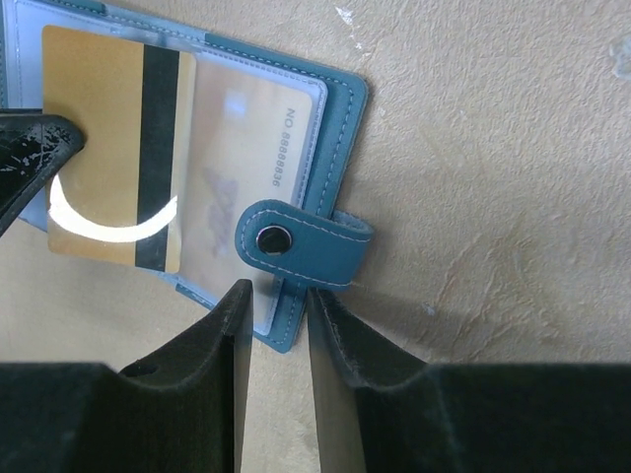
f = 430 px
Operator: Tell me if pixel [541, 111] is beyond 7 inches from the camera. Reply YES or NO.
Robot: NO
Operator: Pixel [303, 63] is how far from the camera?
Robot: Its depth is about 5.0 inches.
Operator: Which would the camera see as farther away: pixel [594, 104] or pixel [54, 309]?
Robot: pixel [54, 309]
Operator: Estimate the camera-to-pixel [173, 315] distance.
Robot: That's 7.6 inches.
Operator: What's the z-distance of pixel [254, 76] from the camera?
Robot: That's 5.2 inches.
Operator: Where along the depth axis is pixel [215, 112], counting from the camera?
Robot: 5.5 inches.
